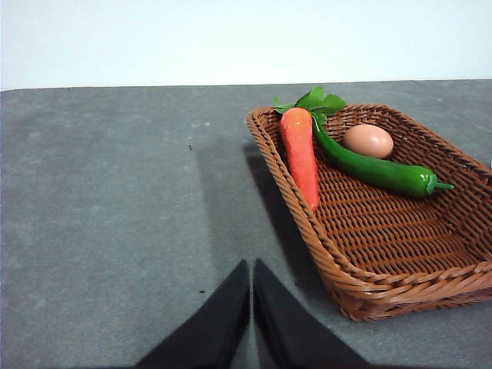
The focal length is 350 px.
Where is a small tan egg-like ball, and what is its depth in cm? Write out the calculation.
Pixel: (367, 141)
Edge pixels: (345, 134), (392, 146)
Apparent span = √((392 - 345)² + (146 - 134)²) = 49 px
Physical span ≈ 5.7 cm
Distance = focal length · physical span / apparent span = 350 · 5.7 / 49 = 40.7 cm
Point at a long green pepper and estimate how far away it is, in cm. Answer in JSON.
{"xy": [373, 169], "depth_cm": 37.1}
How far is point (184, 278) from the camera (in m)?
0.28
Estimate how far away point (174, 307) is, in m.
0.26
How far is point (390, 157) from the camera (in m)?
0.43
